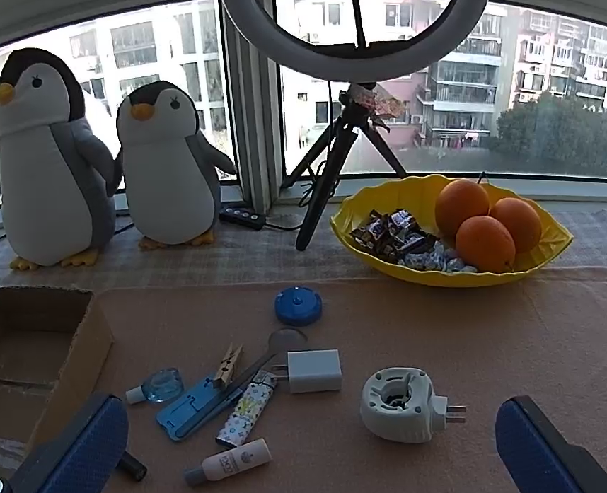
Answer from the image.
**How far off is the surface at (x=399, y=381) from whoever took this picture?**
About 13.2 inches

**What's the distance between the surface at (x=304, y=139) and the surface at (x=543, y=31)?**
About 15.9 inches

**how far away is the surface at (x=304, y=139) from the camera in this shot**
About 24.6 inches

